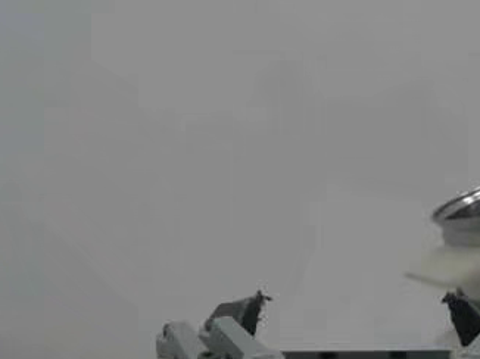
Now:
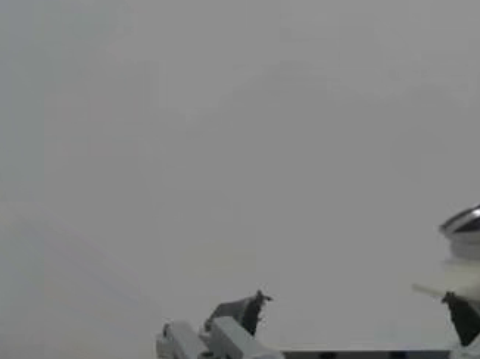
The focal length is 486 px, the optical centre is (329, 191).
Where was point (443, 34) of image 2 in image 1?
[432, 22]
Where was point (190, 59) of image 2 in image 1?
[176, 49]
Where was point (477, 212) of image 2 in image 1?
[468, 200]
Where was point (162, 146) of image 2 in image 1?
[149, 137]
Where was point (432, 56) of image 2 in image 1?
[420, 45]
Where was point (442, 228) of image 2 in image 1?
[433, 216]
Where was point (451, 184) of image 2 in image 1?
[440, 173]
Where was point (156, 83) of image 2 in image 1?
[142, 73]
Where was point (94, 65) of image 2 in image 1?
[78, 55]
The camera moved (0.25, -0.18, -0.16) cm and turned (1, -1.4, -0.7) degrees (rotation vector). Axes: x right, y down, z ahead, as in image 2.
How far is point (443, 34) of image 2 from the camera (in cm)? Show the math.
Same point in image 1: (432, 22)
Lens distortion: small
Without the rotation = (432, 22) rotated by (-1, 1.4, 0.7) degrees = (446, 32)
Shift in x = 446 - 443 = 3 px, too small to triangulate
Estimated depth ≈ 60.6 cm
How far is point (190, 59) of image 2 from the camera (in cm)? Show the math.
Same point in image 1: (176, 49)
Lens distortion: small
Without the rotation = (176, 49) rotated by (-1, 1.4, 0.7) degrees = (191, 57)
Shift in y = 57 - 59 = -2 px, too small to triangulate
Estimated depth ≈ 60.7 cm
